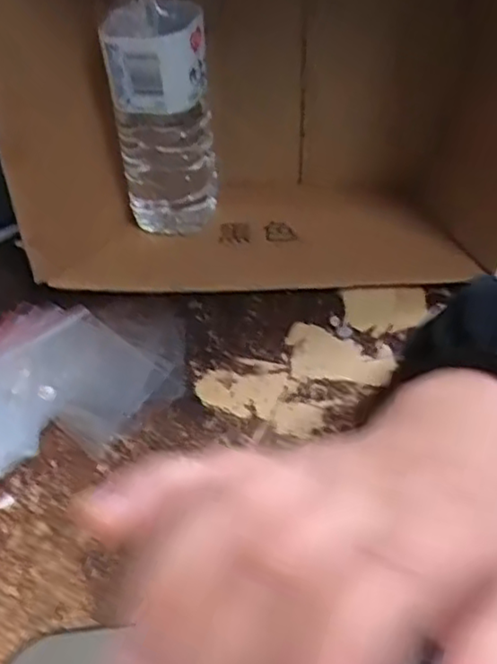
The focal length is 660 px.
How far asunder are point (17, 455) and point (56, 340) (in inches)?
3.69

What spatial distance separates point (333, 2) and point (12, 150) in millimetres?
213

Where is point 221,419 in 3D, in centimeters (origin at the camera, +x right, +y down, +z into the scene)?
(-1.6, 5.1, 38.6)

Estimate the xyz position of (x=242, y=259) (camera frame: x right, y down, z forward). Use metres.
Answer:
(-0.004, -0.053, 0.478)

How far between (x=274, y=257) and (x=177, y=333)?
0.321 feet

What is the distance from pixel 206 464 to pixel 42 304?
1.032 ft

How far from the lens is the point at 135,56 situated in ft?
1.31

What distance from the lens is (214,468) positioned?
0.556 feet

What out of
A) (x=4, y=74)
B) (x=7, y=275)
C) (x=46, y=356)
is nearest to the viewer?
(x=4, y=74)

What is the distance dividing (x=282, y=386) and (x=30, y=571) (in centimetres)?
17.3

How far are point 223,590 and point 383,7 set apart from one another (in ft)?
0.70

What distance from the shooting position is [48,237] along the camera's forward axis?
432 mm

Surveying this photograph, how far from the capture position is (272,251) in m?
0.49

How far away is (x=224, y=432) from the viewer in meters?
0.38

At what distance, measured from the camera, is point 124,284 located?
1.498ft

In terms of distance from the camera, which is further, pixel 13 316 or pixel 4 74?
pixel 13 316

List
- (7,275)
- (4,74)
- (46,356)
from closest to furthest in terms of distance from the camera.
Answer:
1. (4,74)
2. (46,356)
3. (7,275)

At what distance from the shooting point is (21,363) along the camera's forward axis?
0.41 m

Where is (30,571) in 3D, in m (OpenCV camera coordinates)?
(-0.107, 0.117, 0.322)

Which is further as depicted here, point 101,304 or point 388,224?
point 388,224

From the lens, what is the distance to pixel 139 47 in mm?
394

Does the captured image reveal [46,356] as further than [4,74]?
Yes

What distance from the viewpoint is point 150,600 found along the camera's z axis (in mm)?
135
